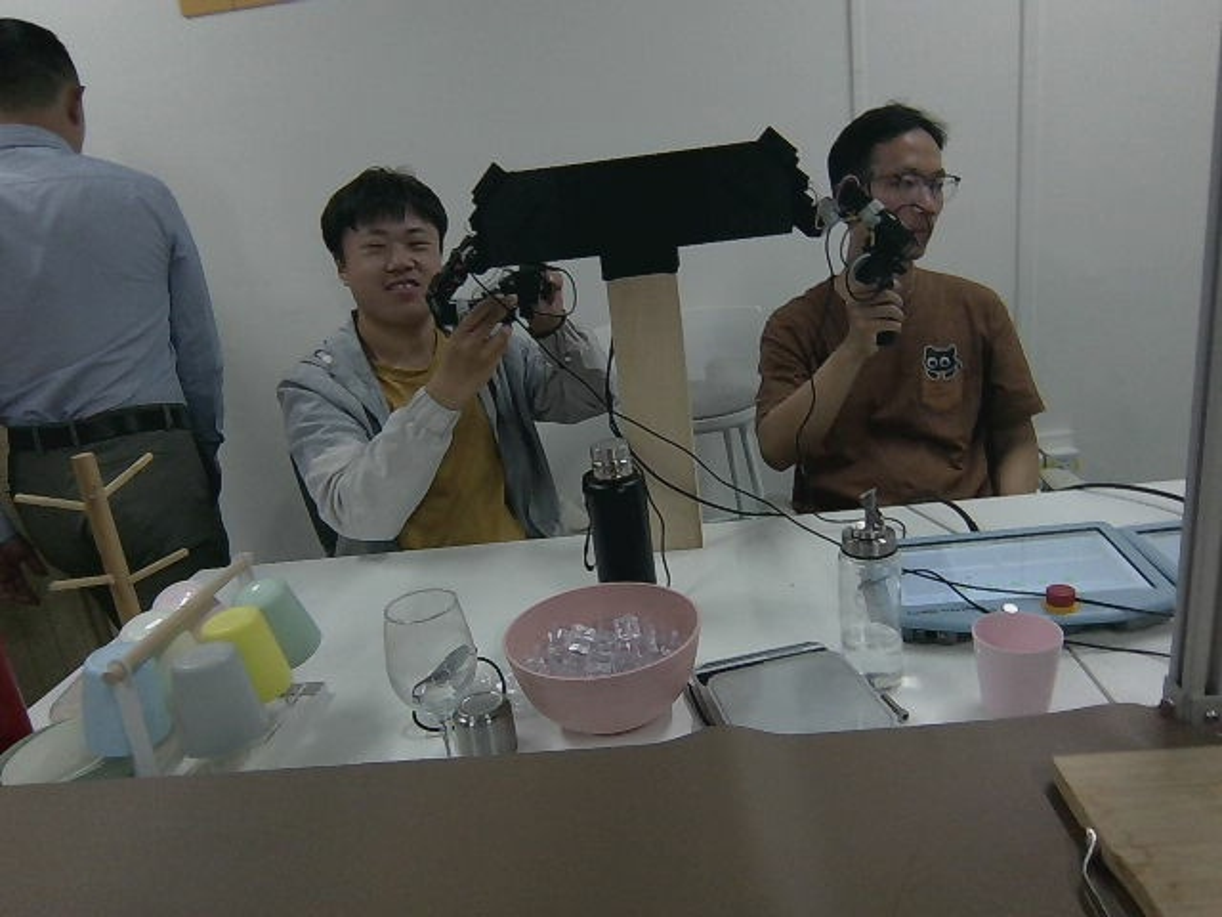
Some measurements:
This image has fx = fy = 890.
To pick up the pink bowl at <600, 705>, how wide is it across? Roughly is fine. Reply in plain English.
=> Probably around 186 mm.
